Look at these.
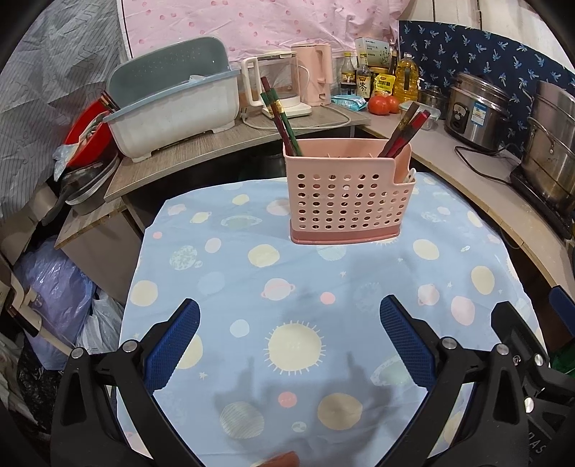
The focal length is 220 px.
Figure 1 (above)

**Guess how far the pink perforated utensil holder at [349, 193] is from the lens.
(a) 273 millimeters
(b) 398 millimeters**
(a)

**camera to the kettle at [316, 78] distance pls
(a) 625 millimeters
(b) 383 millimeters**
(a)

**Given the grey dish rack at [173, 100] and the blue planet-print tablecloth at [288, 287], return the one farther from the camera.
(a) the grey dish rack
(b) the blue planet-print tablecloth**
(a)

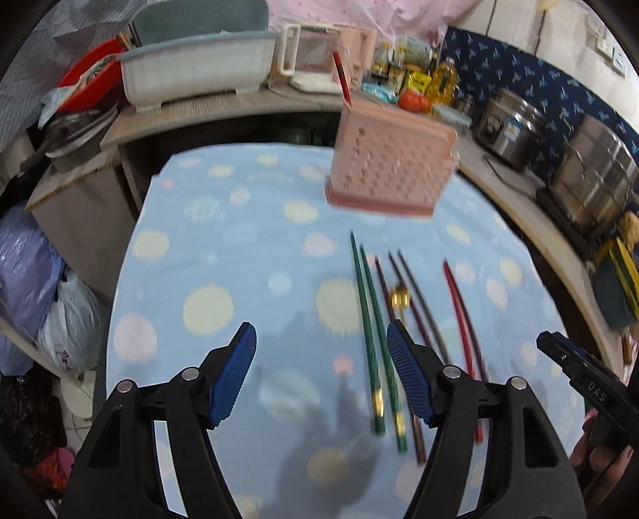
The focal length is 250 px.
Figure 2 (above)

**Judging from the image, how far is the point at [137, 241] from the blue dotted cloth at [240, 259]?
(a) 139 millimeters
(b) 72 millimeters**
(a)

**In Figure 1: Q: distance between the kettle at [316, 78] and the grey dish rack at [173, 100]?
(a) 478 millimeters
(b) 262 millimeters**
(a)

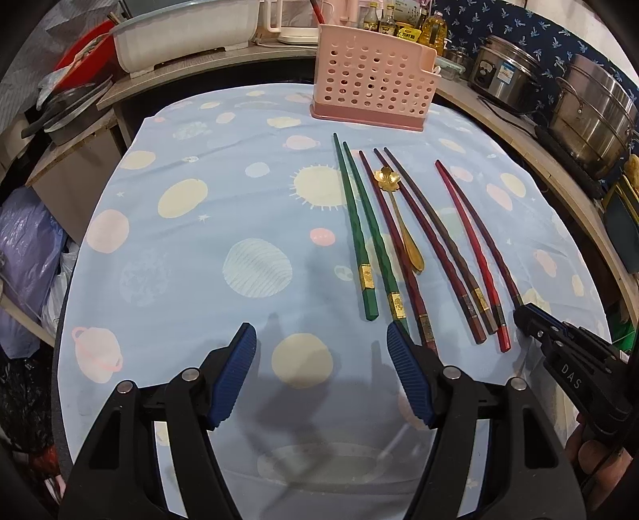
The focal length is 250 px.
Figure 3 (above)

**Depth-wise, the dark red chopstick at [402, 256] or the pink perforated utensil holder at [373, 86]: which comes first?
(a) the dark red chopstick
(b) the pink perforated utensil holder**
(a)

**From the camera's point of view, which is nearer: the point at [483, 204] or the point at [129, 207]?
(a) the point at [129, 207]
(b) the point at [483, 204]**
(a)

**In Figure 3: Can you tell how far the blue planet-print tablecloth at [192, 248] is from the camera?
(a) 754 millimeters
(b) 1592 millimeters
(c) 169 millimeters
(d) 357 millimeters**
(c)

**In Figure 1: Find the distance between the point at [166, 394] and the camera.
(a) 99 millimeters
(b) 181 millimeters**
(b)

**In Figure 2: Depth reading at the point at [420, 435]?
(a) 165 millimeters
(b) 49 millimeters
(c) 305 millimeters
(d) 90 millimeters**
(a)

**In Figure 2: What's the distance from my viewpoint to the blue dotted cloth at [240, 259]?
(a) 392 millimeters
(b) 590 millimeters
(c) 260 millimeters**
(c)

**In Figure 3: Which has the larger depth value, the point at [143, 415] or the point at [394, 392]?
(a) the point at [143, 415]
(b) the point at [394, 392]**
(b)

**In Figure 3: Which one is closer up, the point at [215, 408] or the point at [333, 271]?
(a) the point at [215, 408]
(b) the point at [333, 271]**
(a)

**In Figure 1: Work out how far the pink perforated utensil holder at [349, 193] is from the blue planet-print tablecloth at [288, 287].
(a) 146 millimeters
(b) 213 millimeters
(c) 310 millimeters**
(a)

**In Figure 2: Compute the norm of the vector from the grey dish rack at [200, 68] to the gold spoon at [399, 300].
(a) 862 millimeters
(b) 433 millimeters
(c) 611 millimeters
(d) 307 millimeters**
(c)

